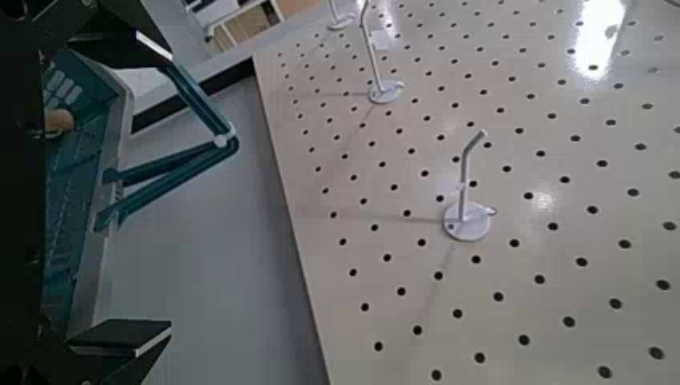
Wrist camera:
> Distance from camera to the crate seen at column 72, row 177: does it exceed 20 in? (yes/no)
No.
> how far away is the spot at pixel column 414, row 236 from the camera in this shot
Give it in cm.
27 cm.
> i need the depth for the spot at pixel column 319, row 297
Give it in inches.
11 in.
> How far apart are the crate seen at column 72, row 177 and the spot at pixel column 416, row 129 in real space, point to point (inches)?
12 in.
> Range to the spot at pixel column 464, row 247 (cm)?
25 cm.
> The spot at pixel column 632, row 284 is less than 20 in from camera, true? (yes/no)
Yes.
